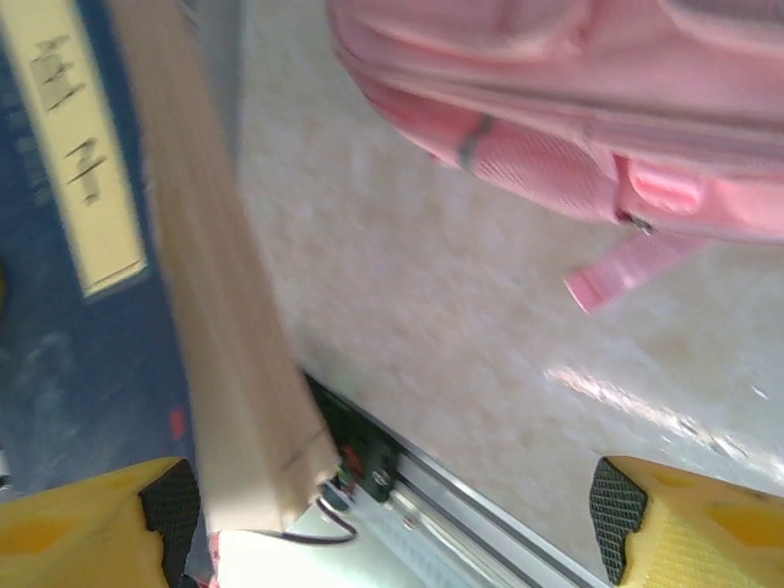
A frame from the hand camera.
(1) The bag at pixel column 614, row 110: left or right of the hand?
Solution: right
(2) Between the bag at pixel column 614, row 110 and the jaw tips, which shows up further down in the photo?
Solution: the jaw tips
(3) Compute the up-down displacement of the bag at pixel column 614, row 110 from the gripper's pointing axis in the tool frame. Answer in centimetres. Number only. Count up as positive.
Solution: 5.8
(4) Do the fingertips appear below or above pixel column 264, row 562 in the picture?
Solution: above
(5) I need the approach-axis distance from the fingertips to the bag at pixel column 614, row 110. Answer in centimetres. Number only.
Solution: 13.0
